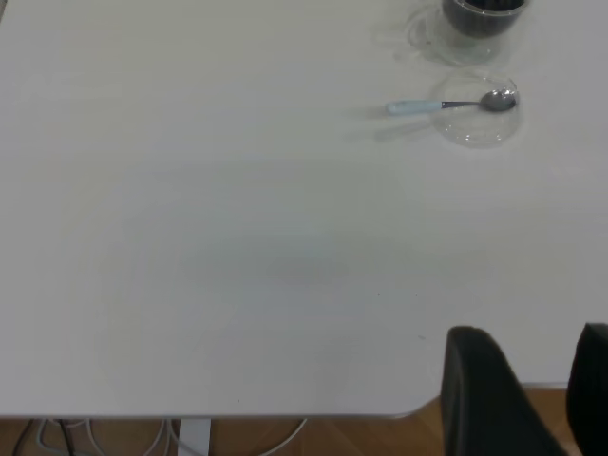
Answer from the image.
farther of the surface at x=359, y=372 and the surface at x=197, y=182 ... The surface at x=197, y=182
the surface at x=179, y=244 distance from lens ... 50.1cm
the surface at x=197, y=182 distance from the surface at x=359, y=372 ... 22.1cm
